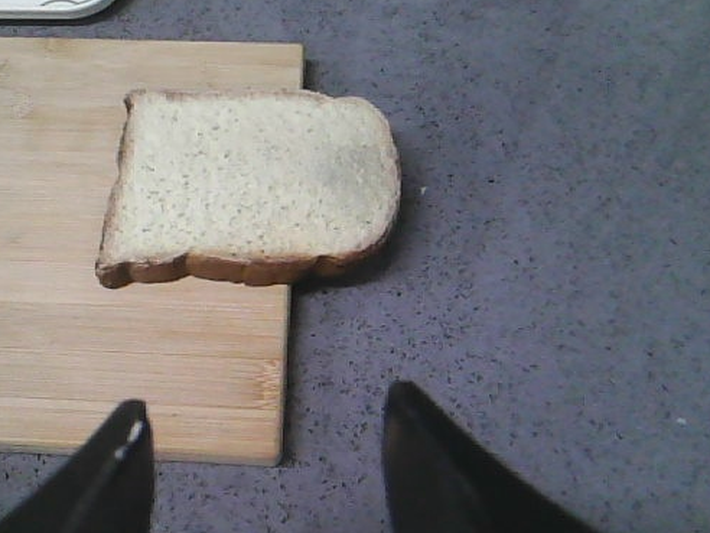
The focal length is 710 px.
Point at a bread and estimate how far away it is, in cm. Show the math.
Pixel: (259, 188)
Edges: (113, 189), (399, 189)
Apparent size = 399 − 113 = 286 px
Physical size ≈ 13.5 cm
Distance = focal length × physical size ÷ apparent size = 710 × 13.5 ÷ 286 = 33.5 cm
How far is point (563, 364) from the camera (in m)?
0.316
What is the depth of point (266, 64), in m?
0.401
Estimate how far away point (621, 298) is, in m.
0.331
